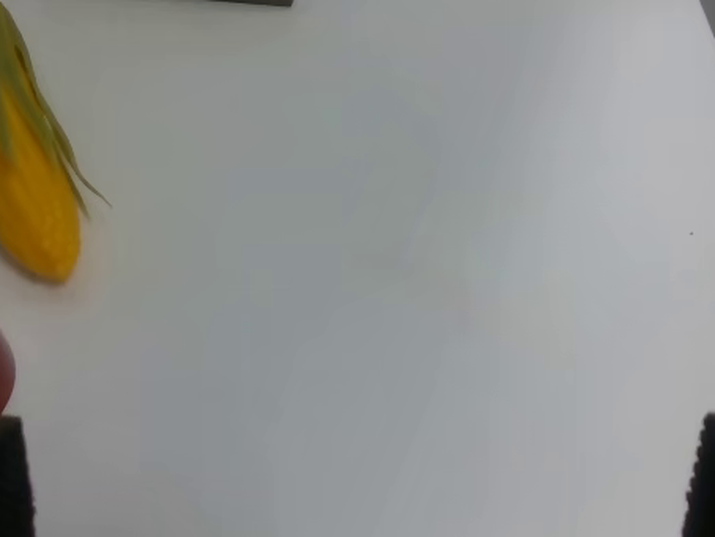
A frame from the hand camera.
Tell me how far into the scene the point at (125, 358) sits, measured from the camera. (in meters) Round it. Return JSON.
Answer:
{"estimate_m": 0.39}
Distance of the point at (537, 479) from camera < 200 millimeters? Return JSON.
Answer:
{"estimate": false}
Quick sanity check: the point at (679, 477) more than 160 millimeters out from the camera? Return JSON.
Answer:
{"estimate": true}
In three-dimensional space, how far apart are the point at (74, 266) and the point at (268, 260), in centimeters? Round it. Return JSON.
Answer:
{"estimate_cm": 9}
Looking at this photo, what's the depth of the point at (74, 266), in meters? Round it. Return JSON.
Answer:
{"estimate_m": 0.42}
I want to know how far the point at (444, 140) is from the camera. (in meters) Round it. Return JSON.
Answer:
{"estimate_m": 0.47}
